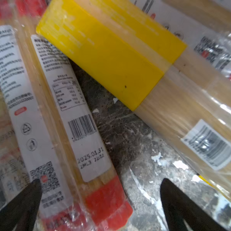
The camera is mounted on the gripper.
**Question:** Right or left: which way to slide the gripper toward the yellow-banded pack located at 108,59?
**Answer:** For alignment with the yellow-banded pack located at 108,59, the direction of travel is right.

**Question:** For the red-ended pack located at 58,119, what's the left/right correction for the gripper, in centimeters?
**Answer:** Compared with the fingertips, the red-ended pack located at 58,119 sits off to the side by 4.0cm to the left.

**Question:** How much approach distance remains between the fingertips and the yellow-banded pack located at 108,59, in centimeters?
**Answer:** The remaining forward travel before the fingers are even with the yellow-banded pack located at 108,59 is 7.9cm.

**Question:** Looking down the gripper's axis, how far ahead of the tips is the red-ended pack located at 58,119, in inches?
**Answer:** The remaining forward travel before the fingers are even with the red-ended pack located at 58,119 is 2.1in.

